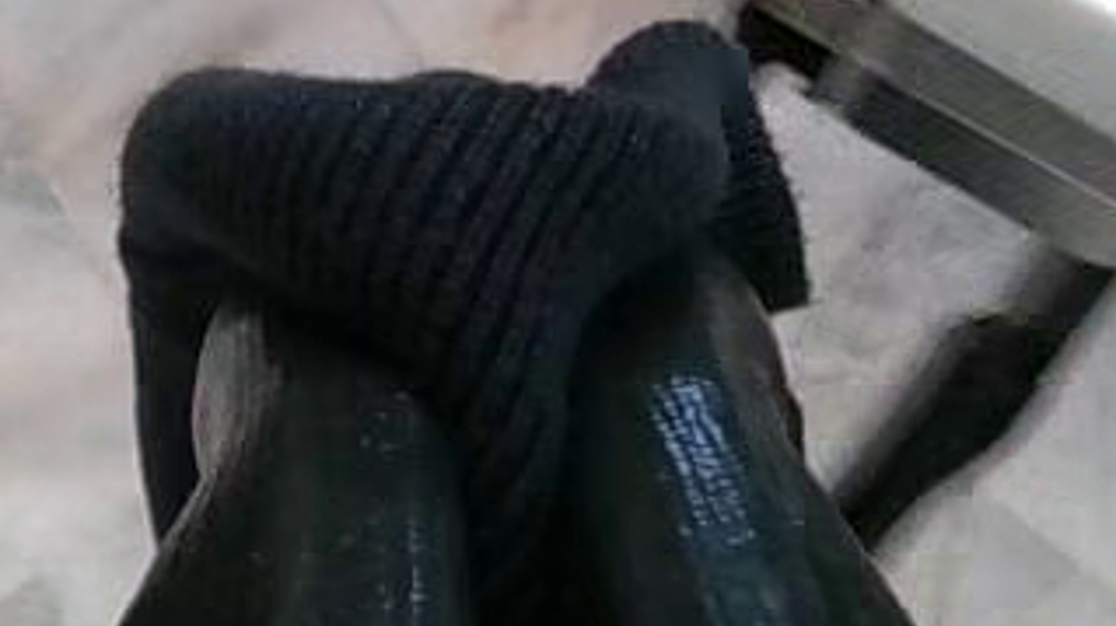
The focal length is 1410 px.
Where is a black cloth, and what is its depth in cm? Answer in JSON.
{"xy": [446, 215], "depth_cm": 6.7}
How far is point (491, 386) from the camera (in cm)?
6.5
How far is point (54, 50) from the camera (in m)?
1.146
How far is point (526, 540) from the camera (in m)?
0.064
